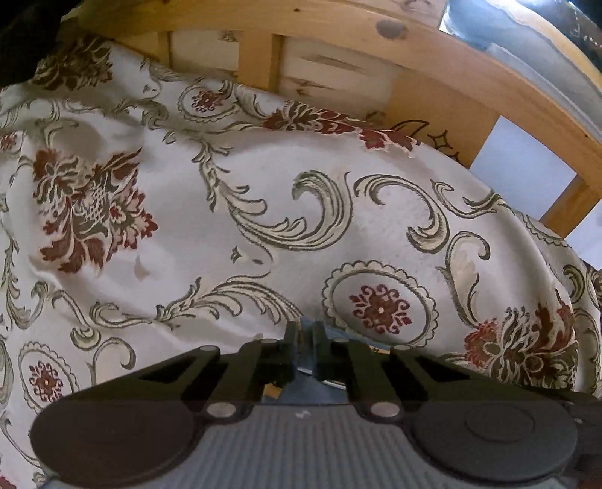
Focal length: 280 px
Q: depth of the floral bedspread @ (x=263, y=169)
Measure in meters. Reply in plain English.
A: The floral bedspread @ (x=263, y=169) sits 0.195 meters from the camera.
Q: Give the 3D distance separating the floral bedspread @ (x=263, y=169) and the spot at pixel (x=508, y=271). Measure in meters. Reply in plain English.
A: Taking depth into account, the floral bedspread @ (x=263, y=169) and the spot at pixel (x=508, y=271) are 0.207 meters apart.
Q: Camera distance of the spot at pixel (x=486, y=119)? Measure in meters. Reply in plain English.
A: The spot at pixel (x=486, y=119) sits 0.226 meters from the camera.
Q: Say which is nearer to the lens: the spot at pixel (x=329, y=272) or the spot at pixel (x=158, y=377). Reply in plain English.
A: Comparing how far the spot at pixel (x=329, y=272) and the spot at pixel (x=158, y=377) are from the camera, the nearer is the spot at pixel (x=158, y=377).
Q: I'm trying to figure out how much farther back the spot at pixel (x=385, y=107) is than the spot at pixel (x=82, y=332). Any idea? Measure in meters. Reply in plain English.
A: The depth of the spot at pixel (x=385, y=107) exceeds that of the spot at pixel (x=82, y=332) by 0.110 meters.
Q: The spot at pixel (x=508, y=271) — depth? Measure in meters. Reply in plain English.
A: From where the picture was taken, the spot at pixel (x=508, y=271) is about 0.179 meters away.
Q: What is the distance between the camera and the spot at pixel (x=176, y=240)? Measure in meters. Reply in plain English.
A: The scene depth at the spot at pixel (x=176, y=240) is 0.214 meters.
